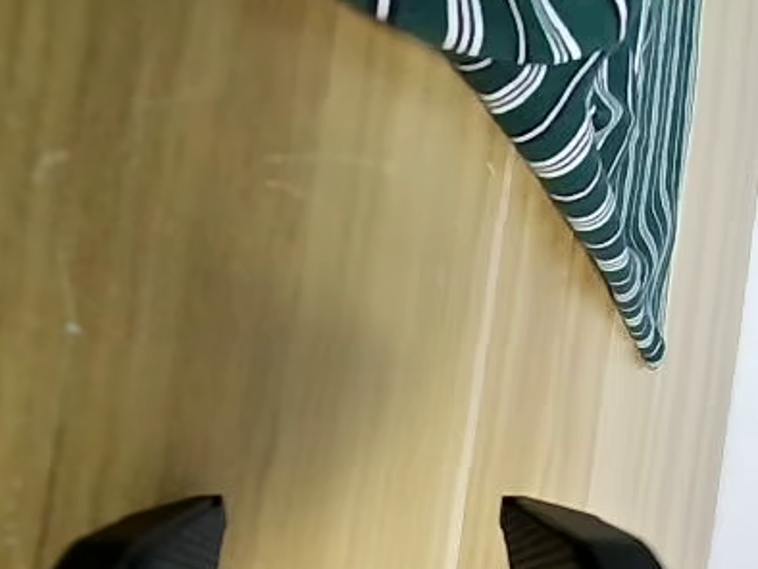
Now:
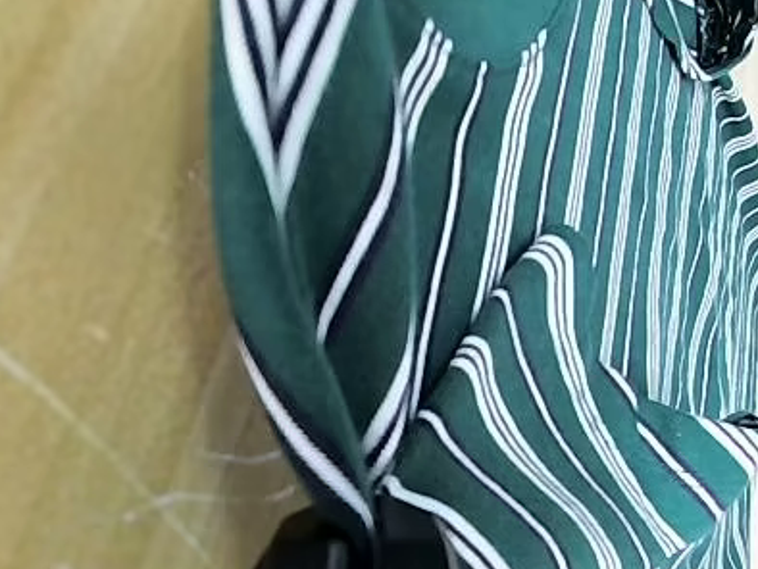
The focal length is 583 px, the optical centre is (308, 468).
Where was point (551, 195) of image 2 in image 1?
out of view
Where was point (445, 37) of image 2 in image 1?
out of view
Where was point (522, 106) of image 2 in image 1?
out of view
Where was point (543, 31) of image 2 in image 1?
out of view
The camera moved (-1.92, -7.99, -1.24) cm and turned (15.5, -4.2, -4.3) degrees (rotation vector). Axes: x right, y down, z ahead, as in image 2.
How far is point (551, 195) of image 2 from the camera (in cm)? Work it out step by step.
Match in image 1: out of view, so can't triangulate
Estimated depth ~ 16.9 cm
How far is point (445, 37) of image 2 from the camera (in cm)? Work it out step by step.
Match in image 1: out of view, so can't triangulate
Estimated depth ~ 13.4 cm
